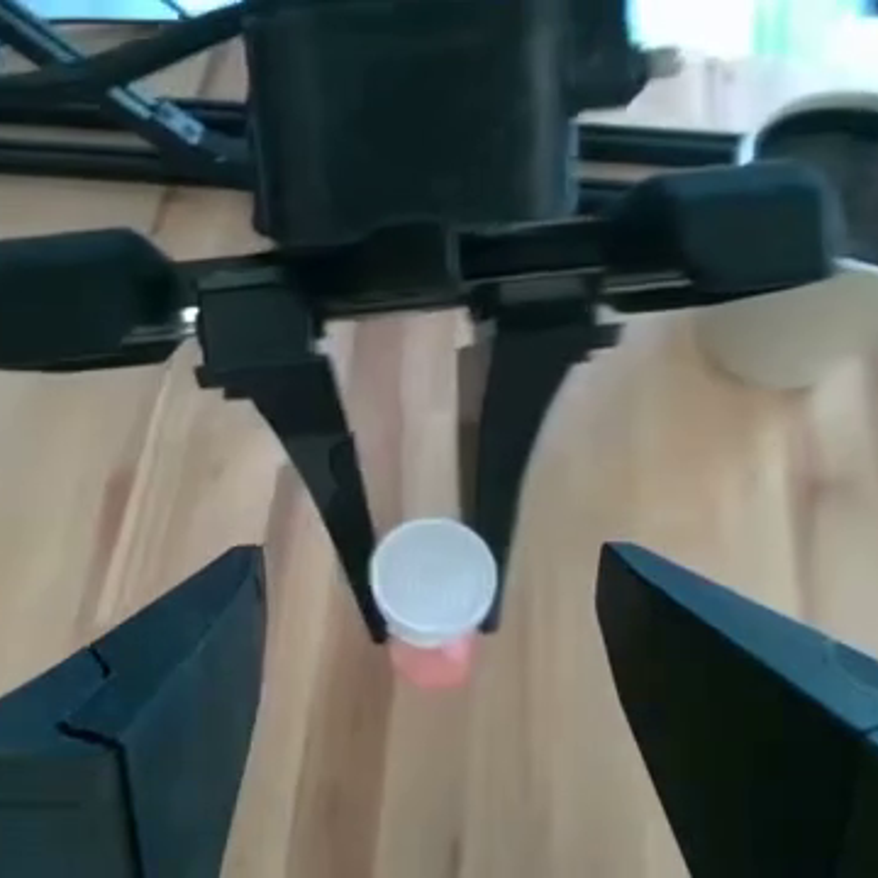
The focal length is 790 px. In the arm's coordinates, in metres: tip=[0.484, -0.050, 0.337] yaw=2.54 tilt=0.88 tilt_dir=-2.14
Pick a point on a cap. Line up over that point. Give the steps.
Cap: pixel (432, 581)
Where the gripper would land: (415, 805)
Gap right in the image ≈ 0.001 m
Gap up in the image ≈ 0.019 m
Image right, in the arm's axes = (cos(yaw), sin(yaw)) = (cos(2.54), sin(2.54)) = (-0.824, 0.566)
Image up, in the arm's axes = (-sin(yaw), cos(yaw)) = (-0.566, -0.824)
Move = gap right × image right + gap up × image up = 0.001 × (-0.824, 0.566) + 0.019 × (-0.566, -0.824) = (-0.012, -0.015) m
Target = tip + move = (0.484, -0.050) + (-0.012, -0.015) = (0.472, -0.065) m
Length of the move = √((-0.012)² + (-0.015)²) = 0.019 m
Already lined up (within 0.02 m)? 0.019 < 0.02, so yes
